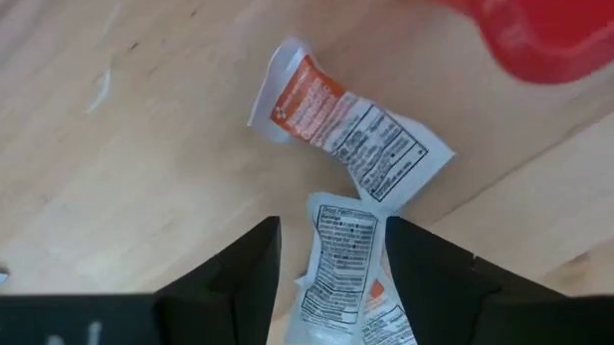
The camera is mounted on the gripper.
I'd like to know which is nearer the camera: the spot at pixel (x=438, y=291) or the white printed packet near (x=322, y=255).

the spot at pixel (x=438, y=291)

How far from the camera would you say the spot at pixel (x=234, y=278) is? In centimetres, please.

approximately 6.4 centimetres

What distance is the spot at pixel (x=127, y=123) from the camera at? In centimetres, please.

approximately 10.4 centimetres

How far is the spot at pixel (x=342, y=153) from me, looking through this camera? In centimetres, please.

approximately 9.8 centimetres

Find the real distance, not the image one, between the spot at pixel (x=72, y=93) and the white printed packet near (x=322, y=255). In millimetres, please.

approximately 98 millimetres

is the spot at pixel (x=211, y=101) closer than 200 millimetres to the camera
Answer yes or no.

yes

